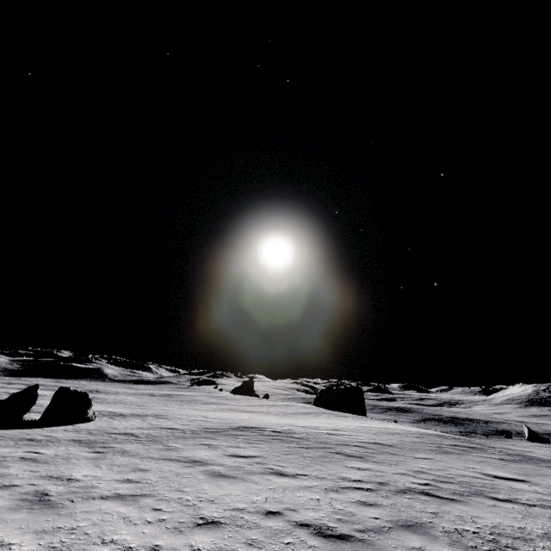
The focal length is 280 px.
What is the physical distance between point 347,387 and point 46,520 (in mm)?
69536

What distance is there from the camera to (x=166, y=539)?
4.37 m

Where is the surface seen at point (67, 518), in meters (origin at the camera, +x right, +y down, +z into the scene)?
(-3.63, 4.25, 4.82)

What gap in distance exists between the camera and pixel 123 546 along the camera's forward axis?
4.11 metres

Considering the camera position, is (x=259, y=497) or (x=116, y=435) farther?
(x=116, y=435)

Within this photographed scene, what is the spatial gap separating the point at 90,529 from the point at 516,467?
17.0 meters

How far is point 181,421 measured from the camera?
2238 cm

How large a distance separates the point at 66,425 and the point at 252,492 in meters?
16.0

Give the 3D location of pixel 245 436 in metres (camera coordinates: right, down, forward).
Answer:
(-1.62, 8.82, 15.05)

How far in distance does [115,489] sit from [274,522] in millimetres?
3837

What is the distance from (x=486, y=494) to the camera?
7836mm

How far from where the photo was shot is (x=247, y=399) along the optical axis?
67.8 meters

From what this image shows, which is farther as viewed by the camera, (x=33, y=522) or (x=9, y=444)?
(x=9, y=444)

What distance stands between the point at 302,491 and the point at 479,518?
12.7ft

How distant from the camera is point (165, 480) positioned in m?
7.12

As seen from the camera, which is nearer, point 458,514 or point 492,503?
point 458,514

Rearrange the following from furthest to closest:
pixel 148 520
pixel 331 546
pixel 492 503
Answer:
pixel 492 503, pixel 148 520, pixel 331 546

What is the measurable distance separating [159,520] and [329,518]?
3.24m

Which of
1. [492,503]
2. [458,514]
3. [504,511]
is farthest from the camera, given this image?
[492,503]

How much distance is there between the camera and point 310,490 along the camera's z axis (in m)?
6.97

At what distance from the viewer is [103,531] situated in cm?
447

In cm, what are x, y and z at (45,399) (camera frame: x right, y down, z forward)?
(-2962, 1600, 3544)

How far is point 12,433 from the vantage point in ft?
40.8
